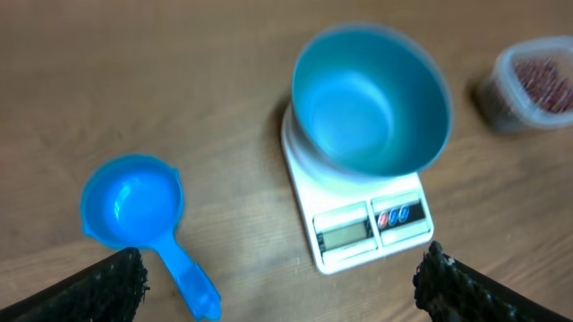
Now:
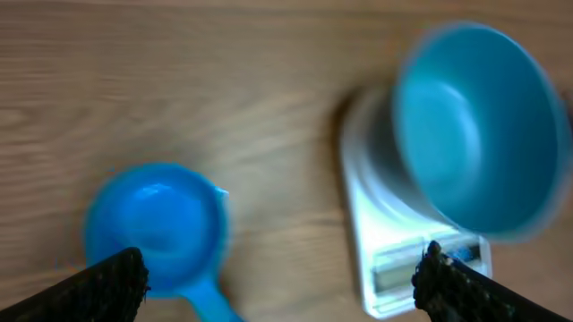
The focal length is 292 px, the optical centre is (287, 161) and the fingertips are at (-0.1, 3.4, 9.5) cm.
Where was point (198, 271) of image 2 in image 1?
[164, 228]
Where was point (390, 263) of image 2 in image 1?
[334, 225]
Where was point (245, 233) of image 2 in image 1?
[210, 212]
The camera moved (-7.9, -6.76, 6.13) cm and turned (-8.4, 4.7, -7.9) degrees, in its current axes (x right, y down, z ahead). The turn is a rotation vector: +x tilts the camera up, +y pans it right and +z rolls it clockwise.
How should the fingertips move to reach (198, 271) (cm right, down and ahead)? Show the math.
Match in image 1: (164, 228)
Lens distortion: small
With the camera's turn undone = (164, 228) rotated by (8.4, -4.7, 7.9) degrees = (132, 167)
Disparity in y = 167 - 271 = -104 px
Pixels from centre = 167 - 161 = 6 px
Depth = (focal length · move down - pixels from centre · move ahead) / disparity = (292 · (-6.76) - 6 · 6.13) / (-104) = (-1973.92 - 36.78) / (-104) = -2010.7 / (-104) = 19.3 cm
Right of the camera = (x - centre x) · depth / focal length = (198 - 287) · 19.3 / 292 = -5.9 cm
Down from the camera = (y - centre y) · depth / focal length = (271 - 161) · 19.3 / 292 = 7.3 cm
Offset = (right, down, depth) - fingertips = (-5.9, 7.3, 19.3) - (-0.1, 3.4, 9.5) = (-5.8, 3.9, 9.8) cm
Between the fingers? no
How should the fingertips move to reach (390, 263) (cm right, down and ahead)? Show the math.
Match in image 1: (334, 225)
Lens distortion: small
With the camera's turn undone = (334, 225) rotated by (8.4, -4.7, 7.9) degrees = (303, 185)
Disparity in x = 303 - 390 = -87 px
Pixels from centre = 303 - 287 = 16 px
Depth = (focal length · move right - pixels from centre · move ahead) / disparity = (292 · (-7.9) - 16 · 6.13) / (-87) = (-2306.8 - 98.08) / (-87) = -2404.88 / (-87) = 27.6 cm
Right of the camera = (x - centre x) · depth / focal length = (390 - 287) · 27.6 / 292 = 9.7 cm
Down from the camera = (y - centre y) · depth / focal length = (263 - 161) · 27.6 / 292 = 9.6 cm
Offset = (right, down, depth) - fingertips = (9.7, 9.6, 27.6) - (-0.1, 3.4, 9.5) = (9.8, 6.2, 18.1) cm
Between the fingers? no
